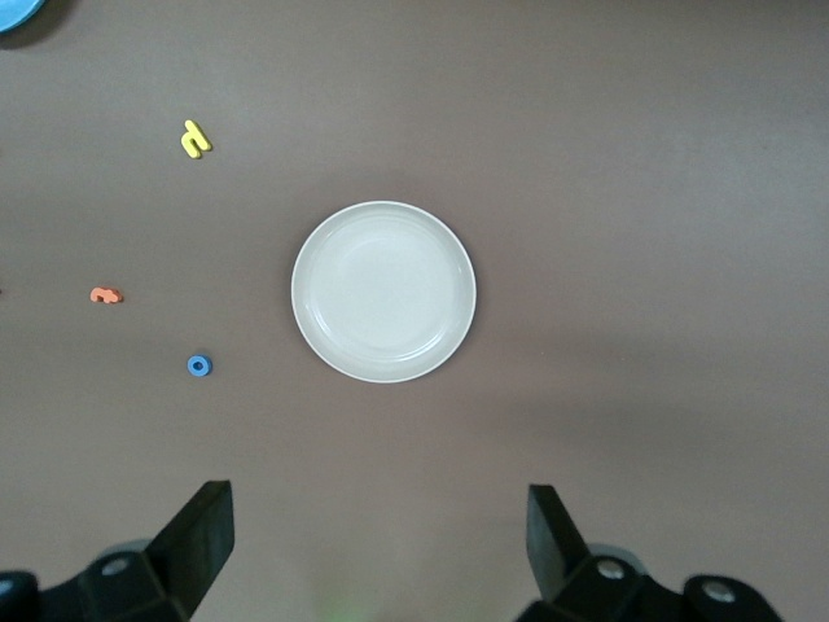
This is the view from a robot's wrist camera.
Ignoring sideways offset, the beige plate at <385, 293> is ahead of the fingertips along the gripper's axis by 400 millimeters.
